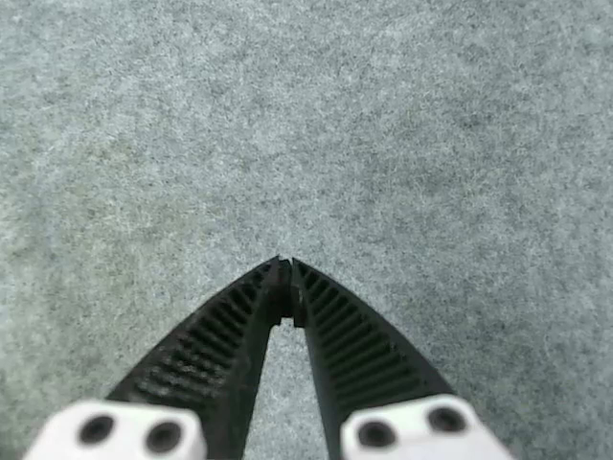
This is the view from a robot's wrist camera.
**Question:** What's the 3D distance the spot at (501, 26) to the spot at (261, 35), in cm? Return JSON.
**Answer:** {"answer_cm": 10.3}

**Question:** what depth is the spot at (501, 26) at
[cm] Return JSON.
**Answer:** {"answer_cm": 18.5}

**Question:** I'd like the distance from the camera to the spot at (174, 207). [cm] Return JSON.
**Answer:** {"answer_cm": 18.5}

